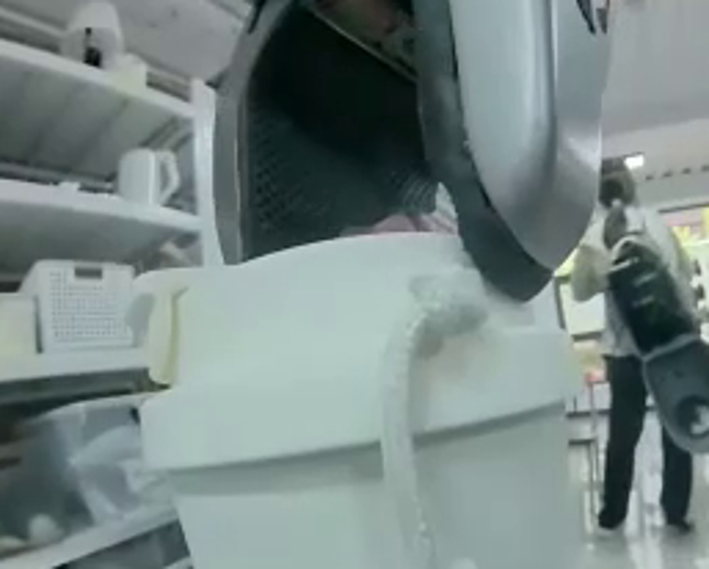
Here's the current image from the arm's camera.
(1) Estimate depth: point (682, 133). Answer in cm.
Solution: ~316.9 centimeters
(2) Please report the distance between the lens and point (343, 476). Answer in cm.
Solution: ~5.7 centimeters
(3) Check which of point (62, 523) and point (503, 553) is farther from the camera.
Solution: point (62, 523)
